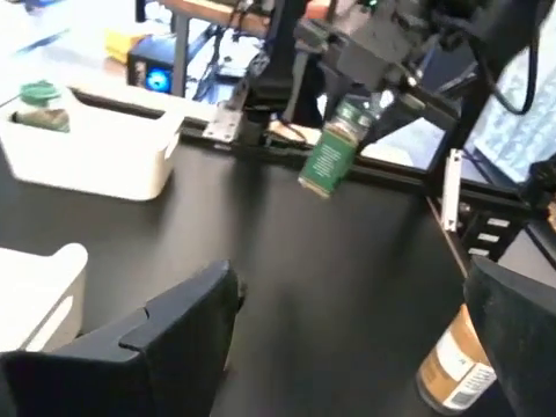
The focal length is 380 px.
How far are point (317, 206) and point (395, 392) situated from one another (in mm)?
313

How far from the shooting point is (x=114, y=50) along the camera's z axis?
3.22 m

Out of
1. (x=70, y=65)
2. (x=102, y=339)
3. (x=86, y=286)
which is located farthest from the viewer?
(x=70, y=65)

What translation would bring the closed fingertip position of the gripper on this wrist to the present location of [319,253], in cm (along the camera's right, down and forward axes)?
(3.7, 4.2, 41.0)

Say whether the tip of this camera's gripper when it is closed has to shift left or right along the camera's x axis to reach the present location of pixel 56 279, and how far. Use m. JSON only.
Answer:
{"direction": "left", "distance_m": 0.191}

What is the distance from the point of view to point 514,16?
0.27 metres

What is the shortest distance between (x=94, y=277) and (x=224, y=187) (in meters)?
0.24

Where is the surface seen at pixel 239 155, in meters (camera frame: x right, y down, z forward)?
(-0.068, -0.095, 0.690)

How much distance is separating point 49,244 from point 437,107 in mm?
438

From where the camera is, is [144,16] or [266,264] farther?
[144,16]

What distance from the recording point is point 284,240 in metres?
0.53

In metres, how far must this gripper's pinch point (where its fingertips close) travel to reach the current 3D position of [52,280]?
0.29

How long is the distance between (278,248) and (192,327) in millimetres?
436

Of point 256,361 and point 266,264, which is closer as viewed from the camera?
point 256,361

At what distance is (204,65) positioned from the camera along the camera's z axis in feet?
9.41

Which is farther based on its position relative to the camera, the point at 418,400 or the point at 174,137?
the point at 174,137

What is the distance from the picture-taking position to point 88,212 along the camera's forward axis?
0.49 metres

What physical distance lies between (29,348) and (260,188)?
0.40m

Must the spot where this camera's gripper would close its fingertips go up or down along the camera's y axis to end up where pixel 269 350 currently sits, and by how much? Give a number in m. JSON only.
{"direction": "down", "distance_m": 0.124}

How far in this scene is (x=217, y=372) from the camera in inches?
3.54

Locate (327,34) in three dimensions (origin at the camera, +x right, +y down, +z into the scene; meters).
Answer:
(0.049, -0.170, 0.363)

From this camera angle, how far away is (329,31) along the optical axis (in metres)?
0.37

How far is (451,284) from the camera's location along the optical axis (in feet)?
1.70

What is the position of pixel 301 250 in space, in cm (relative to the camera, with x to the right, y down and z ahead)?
(3.4, 5.8, 51.5)

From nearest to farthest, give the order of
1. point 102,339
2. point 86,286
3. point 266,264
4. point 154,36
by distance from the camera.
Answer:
1. point 102,339
2. point 86,286
3. point 266,264
4. point 154,36

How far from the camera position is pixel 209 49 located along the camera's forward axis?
3.05m

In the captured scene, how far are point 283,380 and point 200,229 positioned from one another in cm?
23.0
